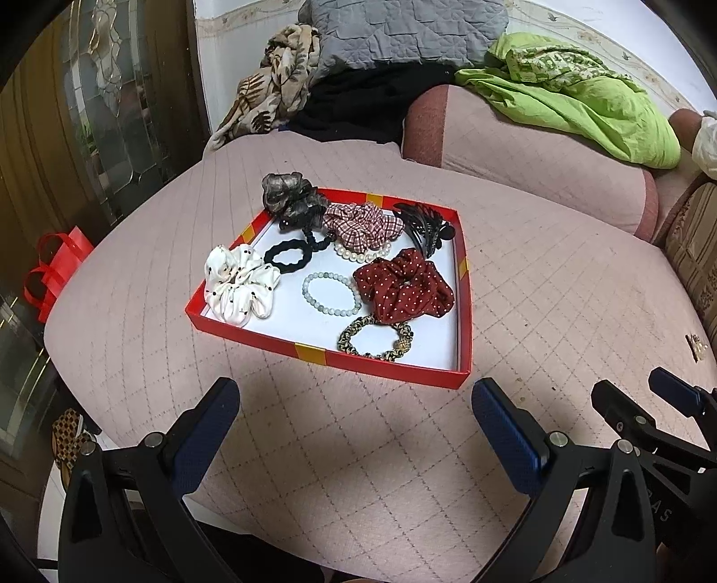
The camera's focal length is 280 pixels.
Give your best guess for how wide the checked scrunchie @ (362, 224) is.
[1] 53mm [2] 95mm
2

